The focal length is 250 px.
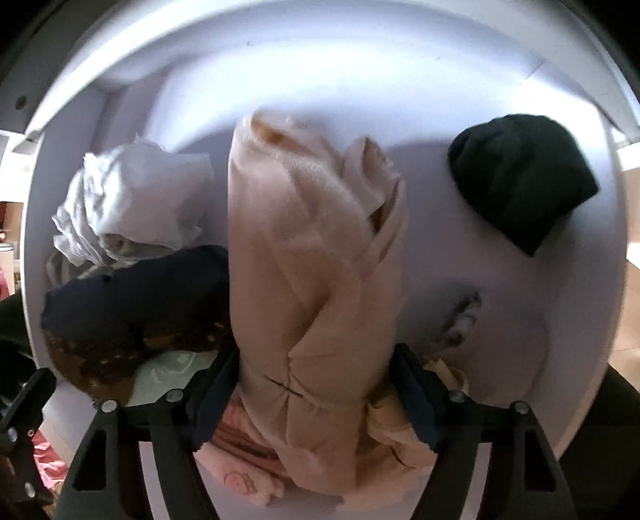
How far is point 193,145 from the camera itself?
0.191 metres

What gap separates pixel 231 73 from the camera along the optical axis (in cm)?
18.1

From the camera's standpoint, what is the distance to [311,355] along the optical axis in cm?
8.8

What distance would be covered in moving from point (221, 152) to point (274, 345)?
0.583 feet

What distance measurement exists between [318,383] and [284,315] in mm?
31

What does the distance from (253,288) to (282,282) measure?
0.012m

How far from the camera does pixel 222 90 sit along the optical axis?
0.601 ft

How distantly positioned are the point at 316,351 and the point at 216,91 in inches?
10.19

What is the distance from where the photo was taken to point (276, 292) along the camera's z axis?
0.086m

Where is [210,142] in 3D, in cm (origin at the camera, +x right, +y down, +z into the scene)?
(-9.6, -12.3, 18.8)

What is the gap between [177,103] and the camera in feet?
0.628

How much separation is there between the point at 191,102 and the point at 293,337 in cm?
26.2

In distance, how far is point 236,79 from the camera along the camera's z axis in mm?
181

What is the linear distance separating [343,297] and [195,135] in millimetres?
220

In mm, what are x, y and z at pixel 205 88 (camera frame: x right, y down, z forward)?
(-116, -200, 185)

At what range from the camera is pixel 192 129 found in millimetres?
191

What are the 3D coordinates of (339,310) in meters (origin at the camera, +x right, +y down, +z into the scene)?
(0.008, 0.011, 0.083)

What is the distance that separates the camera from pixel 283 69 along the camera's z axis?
173 mm
